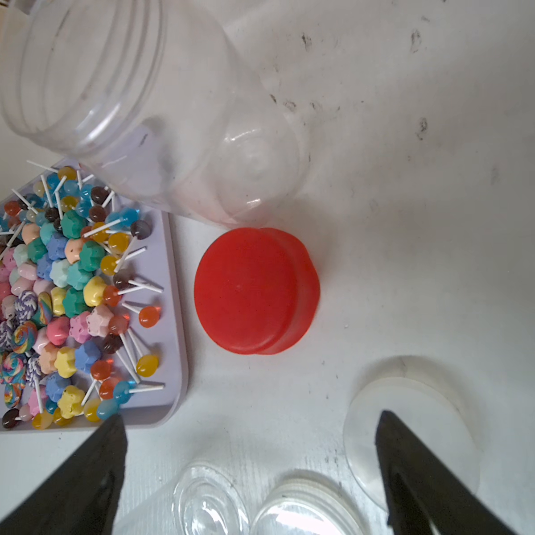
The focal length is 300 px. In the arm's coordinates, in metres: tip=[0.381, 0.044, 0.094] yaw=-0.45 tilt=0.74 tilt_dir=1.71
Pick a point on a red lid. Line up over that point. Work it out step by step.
Red lid: at (255, 277)
Spot straight below the gripper: (312, 377)
Gap right in the image ≈ -0.021 m
Gap up in the image ≈ 0.050 m
Image right, in the arm's axes = (cos(yaw), sin(yaw)) = (cos(-0.45), sin(-0.45)) = (0.900, -0.435)
Image up, in the arm's axes = (-sin(yaw), cos(yaw)) = (0.435, 0.900)
Move = gap right * image right + gap up * image up = -0.021 * (0.900, -0.435) + 0.050 * (0.435, 0.900) = (0.003, 0.054) m
Target = tip + move = (0.381, 0.044) + (0.003, 0.054) = (0.384, 0.098) m
Length of the move = sqrt(0.003^2 + 0.054^2) = 0.054 m
Lined up before moving (within 0.02 m)? 0.054 >= 0.02, so no
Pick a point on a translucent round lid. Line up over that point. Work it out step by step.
Translucent round lid: at (303, 508)
Spot straight below the gripper: (312, 377)
Gap right in the image ≈ -0.007 m
Gap up in the image ≈ -0.066 m
Image right, in the arm's axes = (cos(yaw), sin(yaw)) = (cos(-0.45), sin(-0.45)) = (0.900, -0.435)
Image up, in the arm's axes = (-sin(yaw), cos(yaw)) = (0.435, 0.900)
Move = gap right * image right + gap up * image up = -0.007 * (0.900, -0.435) + (-0.066) * (0.435, 0.900) = (-0.035, -0.056) m
Target = tip + move = (0.381, 0.044) + (-0.035, -0.056) = (0.346, -0.012) m
Length of the move = sqrt((-0.035)^2 + (-0.056)^2) = 0.066 m
Lined up before moving (within 0.02 m)? 0.066 >= 0.02, so no
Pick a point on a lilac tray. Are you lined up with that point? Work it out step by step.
Lilac tray: at (151, 407)
Spot straight below the gripper: (312, 377)
Gap right in the image ≈ -0.117 m
Gap up in the image ≈ -0.032 m
Image right, in the arm's axes = (cos(yaw), sin(yaw)) = (cos(-0.45), sin(-0.45)) = (0.900, -0.435)
Image up, in the arm's axes = (-sin(yaw), cos(yaw)) = (0.435, 0.900)
Move = gap right * image right + gap up * image up = -0.117 * (0.900, -0.435) + (-0.032) * (0.435, 0.900) = (-0.119, 0.022) m
Target = tip + move = (0.381, 0.044) + (-0.119, 0.022) = (0.262, 0.066) m
Length of the move = sqrt((-0.119)^2 + 0.022^2) = 0.121 m
Lined up (within 0.02 m)? 0.121 >= 0.02, so no
